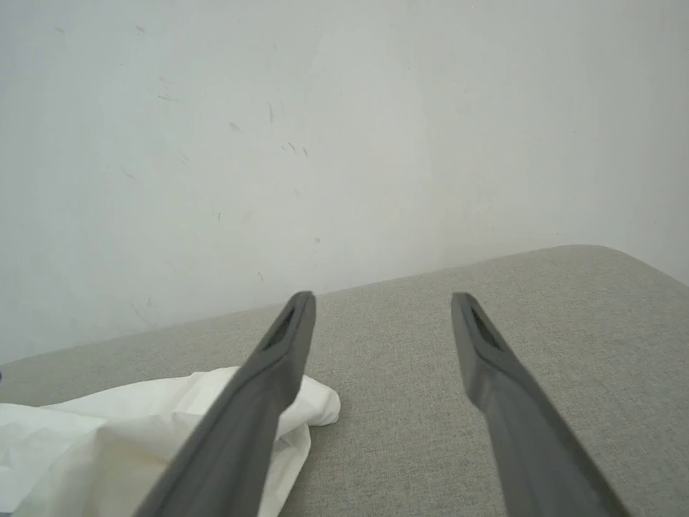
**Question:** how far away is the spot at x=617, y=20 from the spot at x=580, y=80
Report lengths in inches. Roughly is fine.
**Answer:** 4 inches.

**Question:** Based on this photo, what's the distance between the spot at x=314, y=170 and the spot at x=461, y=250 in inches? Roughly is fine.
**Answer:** 12 inches.

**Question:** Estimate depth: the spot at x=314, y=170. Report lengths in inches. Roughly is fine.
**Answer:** 24 inches.

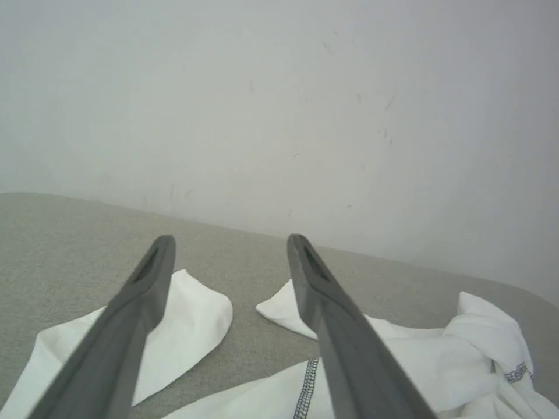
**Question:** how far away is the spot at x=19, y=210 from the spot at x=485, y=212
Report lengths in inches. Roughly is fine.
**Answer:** 36 inches.

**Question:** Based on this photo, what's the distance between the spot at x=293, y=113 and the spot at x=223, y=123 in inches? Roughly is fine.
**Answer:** 5 inches.

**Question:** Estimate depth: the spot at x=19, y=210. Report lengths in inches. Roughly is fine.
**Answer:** 14 inches.

